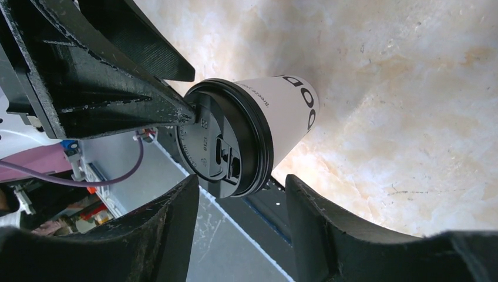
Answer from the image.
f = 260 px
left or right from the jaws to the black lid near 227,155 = Left
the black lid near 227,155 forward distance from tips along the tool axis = 0.02 metres
